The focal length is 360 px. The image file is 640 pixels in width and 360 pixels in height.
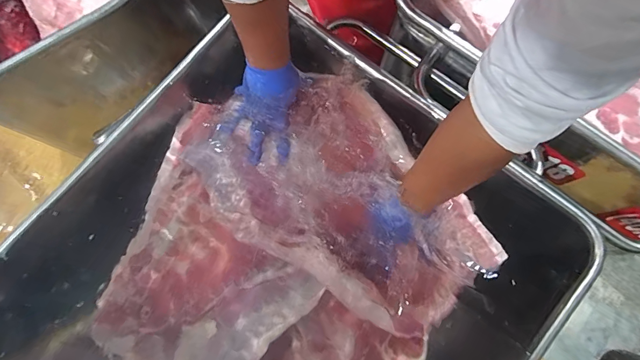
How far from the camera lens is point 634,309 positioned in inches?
42.96

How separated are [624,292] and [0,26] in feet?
6.600

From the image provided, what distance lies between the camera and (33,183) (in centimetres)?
123.3

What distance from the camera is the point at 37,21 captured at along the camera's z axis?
0.916 m

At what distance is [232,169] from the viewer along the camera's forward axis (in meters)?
0.598

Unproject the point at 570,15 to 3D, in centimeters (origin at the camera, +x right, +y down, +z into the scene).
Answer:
(15.7, -10.3, 22.6)

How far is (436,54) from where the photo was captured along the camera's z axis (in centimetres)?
58.9

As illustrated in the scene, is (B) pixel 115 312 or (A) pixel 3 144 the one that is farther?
(A) pixel 3 144

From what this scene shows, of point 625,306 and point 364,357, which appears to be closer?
point 364,357

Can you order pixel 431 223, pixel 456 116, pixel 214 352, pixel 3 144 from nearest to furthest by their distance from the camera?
pixel 456 116 → pixel 431 223 → pixel 214 352 → pixel 3 144

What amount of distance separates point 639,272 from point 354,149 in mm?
1158

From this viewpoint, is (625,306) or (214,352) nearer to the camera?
(214,352)

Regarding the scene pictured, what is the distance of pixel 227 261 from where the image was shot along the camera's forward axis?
2.090 ft

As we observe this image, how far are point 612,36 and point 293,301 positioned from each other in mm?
584

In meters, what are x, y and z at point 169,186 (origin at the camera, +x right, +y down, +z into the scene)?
(-0.263, 0.012, 0.630)

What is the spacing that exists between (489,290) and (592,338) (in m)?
0.810

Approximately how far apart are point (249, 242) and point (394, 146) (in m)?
0.270

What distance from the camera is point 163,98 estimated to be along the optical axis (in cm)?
57.9

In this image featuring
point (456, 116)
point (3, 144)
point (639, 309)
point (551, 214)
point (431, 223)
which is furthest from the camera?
point (3, 144)

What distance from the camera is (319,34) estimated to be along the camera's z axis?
56.6 centimetres

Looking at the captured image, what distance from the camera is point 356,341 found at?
1.927 feet

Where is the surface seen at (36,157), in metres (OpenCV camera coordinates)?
(-0.977, -0.079, 1.245)

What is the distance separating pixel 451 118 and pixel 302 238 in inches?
11.15
